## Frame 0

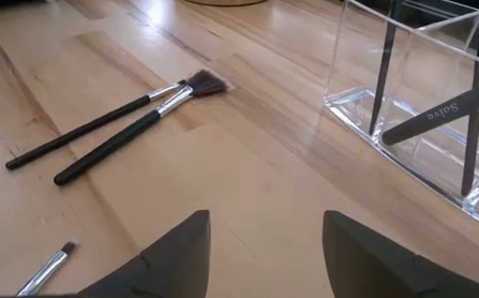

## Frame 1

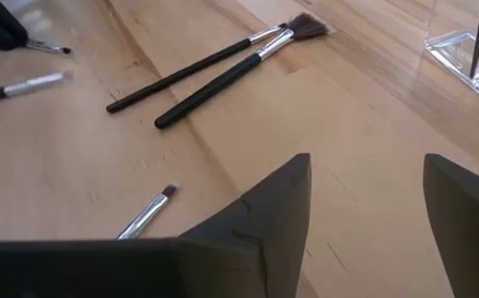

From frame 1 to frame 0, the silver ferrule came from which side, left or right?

Right

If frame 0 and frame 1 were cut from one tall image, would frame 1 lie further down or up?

Down

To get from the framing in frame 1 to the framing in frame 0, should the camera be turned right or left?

Right

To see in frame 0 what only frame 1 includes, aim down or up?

Down

